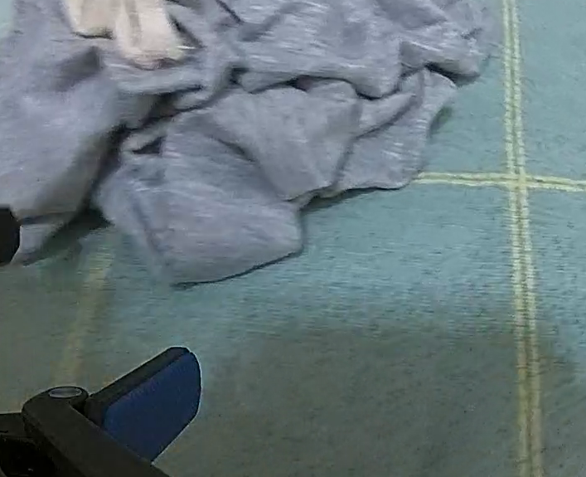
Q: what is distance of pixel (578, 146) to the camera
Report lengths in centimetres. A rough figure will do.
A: Around 24 cm.
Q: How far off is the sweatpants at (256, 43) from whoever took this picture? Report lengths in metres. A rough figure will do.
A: Around 0.20 m.
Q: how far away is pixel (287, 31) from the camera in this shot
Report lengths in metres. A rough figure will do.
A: Around 0.20 m.
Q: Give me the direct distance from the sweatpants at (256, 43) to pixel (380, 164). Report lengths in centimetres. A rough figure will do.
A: Around 7 cm.
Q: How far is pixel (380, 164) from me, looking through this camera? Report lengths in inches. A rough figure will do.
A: Around 9 in.
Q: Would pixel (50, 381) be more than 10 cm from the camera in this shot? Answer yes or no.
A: Yes.
